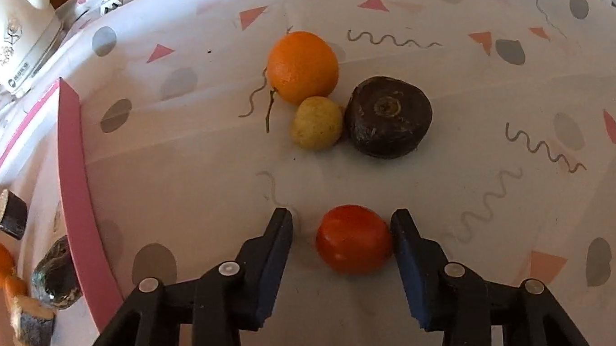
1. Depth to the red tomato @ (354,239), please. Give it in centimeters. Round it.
Depth: 10 cm.
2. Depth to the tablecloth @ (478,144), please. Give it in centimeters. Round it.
Depth: 15 cm.
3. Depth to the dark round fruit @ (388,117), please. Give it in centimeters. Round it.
Depth: 13 cm.
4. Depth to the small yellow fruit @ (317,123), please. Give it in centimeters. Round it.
Depth: 13 cm.
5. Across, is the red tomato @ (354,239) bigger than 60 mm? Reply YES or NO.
NO
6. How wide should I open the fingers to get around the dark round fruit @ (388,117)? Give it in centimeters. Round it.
I'd put it at 4 cm.
